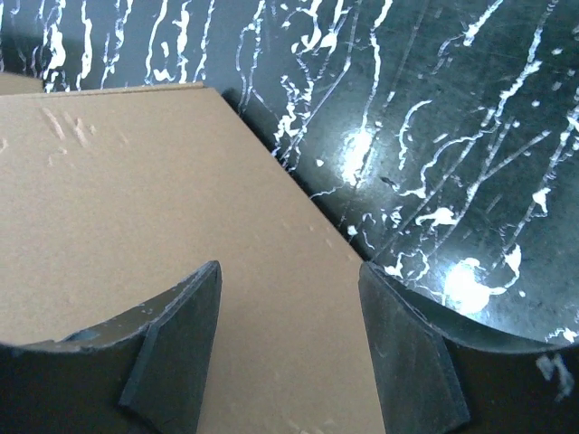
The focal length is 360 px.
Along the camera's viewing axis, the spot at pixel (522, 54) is 16.7 centimeters out.
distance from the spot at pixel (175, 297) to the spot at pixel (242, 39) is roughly 20.8 centimeters
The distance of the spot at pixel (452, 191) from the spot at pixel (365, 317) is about 9.9 centimeters.
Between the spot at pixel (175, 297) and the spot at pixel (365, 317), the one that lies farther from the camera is the spot at pixel (365, 317).
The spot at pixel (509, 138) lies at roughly 17.6 centimeters from the camera.
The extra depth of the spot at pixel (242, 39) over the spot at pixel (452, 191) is 5.1 centimeters.
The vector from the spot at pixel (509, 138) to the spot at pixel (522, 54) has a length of 3.9 centimeters.
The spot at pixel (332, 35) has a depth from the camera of 21.2 centimeters.
